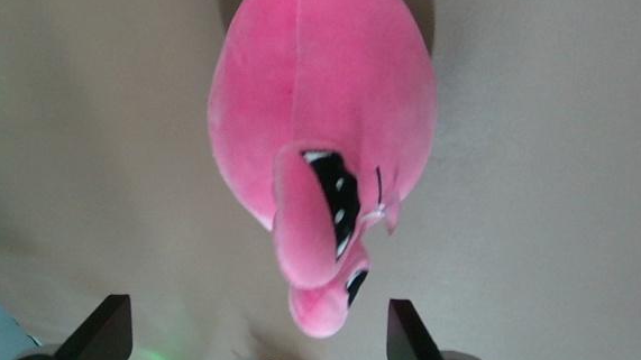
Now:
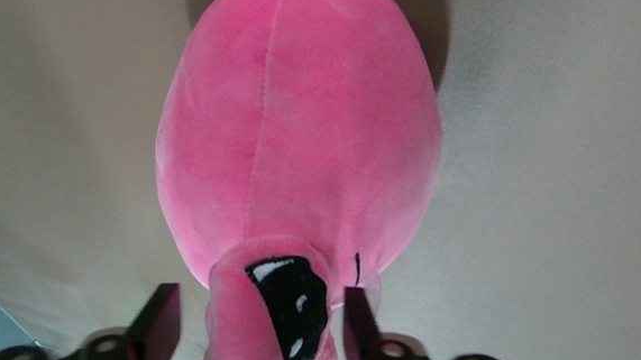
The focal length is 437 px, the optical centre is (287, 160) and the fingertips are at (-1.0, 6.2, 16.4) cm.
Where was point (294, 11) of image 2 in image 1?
out of view
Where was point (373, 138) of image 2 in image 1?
[381, 72]
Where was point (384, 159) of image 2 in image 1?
[391, 89]
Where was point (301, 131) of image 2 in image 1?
[327, 69]
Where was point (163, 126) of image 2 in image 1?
[215, 90]
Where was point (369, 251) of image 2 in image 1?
[387, 167]
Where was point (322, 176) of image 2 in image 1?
[345, 101]
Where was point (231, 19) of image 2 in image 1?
out of view
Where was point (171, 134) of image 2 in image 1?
[224, 91]
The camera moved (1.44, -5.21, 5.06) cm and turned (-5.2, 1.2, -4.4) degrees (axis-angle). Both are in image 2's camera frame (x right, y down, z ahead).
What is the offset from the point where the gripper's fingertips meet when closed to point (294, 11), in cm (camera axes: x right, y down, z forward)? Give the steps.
Same point in image 1: out of view, so can't triangulate
Depth ~ 17.0 cm
Right of the camera = (x - centre x) * depth / focal length = (294 - 287) * 17.0 / 437 = 0.3 cm
Down from the camera = (y - centre y) * depth / focal length = (11 - 160) * 17.0 / 437 = -5.8 cm
Offset = (right, down, depth) - fingertips = (0.3, -5.8, 17.0) - (-1.0, 6.2, 16.4) = (1.3, -12.0, 0.6) cm
If I closed now, would that point be between the fingertips? no
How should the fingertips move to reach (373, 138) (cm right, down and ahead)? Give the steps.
Same point in image 1: (381, 72)
Lens distortion: small
Without the rotation = (381, 72) rotated by (5.2, -1.2, 4.4) degrees = (382, 38)
Parallax in y = 38 - 138 = -100 px
Pixels from centre = 38 - 160 = -122 px
Depth = (focal length * move down - pixels from centre * move ahead) / parallax = (437 * (-5.21) - (-122) * 5.06) / (-100) = (-2276.77 - (-617.32)) / (-100) = -1659.45 / (-100) = 16.6 cm
Right of the camera = (x - centre x) * depth / focal length = (373 - 287) * 16.6 / 437 = 3.3 cm
Down from the camera = (y - centre y) * depth / focal length = (138 - 160) * 16.6 / 437 = -0.8 cm
Offset = (right, down, depth) - fingertips = (3.3, -0.8, 16.6) - (-1.0, 6.2, 16.4) = (4.3, -7.0, 0.2) cm
If I closed now, would that point be between the fingertips? no
